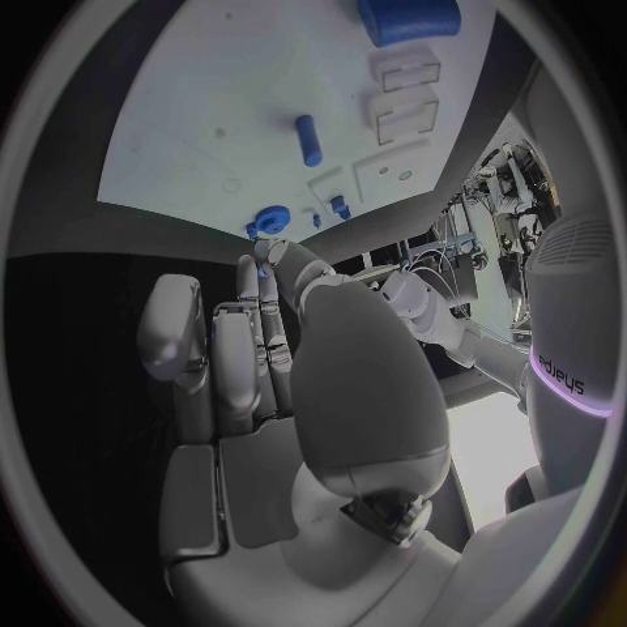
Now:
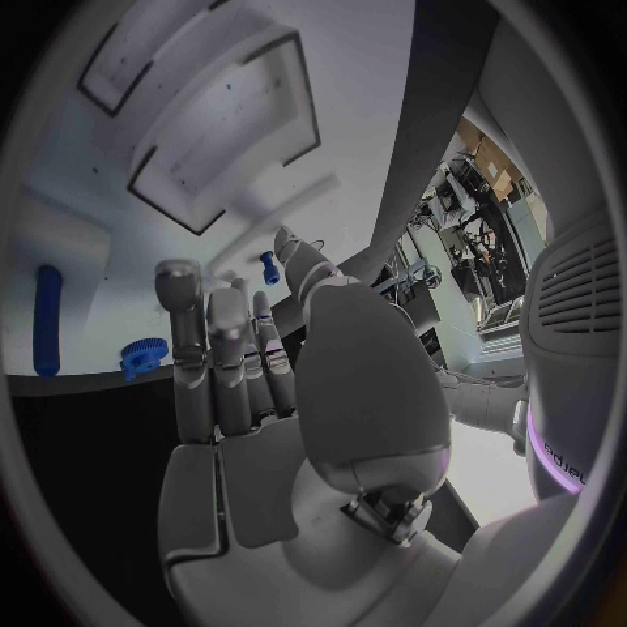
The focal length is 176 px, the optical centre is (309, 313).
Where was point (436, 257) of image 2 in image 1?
[486, 238]
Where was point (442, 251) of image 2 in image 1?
[493, 235]
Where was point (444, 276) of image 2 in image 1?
[491, 260]
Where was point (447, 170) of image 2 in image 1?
[510, 154]
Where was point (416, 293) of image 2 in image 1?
[460, 264]
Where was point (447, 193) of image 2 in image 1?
[507, 178]
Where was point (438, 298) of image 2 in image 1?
[480, 280]
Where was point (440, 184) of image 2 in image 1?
[501, 166]
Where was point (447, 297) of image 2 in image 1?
[489, 281]
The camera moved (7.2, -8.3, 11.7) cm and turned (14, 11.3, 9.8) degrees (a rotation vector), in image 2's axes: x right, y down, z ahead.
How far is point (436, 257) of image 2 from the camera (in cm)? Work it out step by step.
Same point in image 1: (486, 238)
Lens distortion: too large to triangulate
Estimated depth ≈ 294.0 cm
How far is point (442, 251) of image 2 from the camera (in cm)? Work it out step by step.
Same point in image 1: (493, 235)
Lens distortion: too large to triangulate
Estimated depth ≈ 286.5 cm
